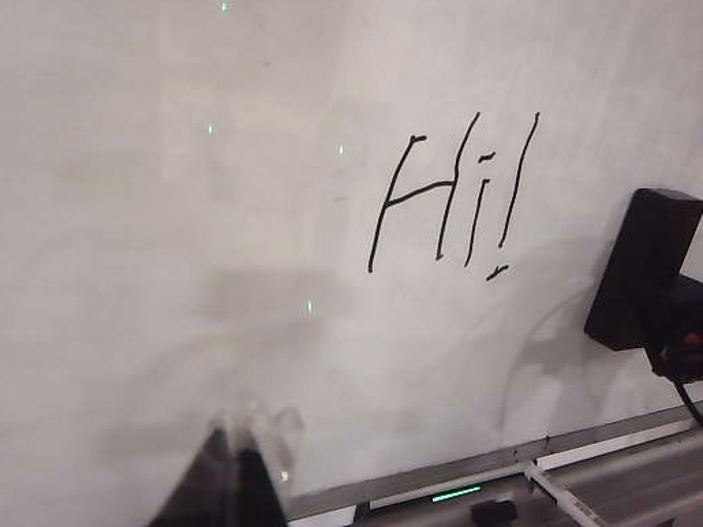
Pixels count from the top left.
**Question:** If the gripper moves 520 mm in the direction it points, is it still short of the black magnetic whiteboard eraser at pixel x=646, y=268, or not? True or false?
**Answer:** False.

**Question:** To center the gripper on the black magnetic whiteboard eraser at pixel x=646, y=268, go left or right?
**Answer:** Right.

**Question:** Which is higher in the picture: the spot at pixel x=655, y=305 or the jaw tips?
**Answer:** The spot at pixel x=655, y=305.

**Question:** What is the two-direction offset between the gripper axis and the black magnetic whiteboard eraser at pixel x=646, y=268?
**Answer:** Right 269 mm / down 72 mm.

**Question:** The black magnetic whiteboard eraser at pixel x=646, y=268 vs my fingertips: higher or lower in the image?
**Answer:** Higher.

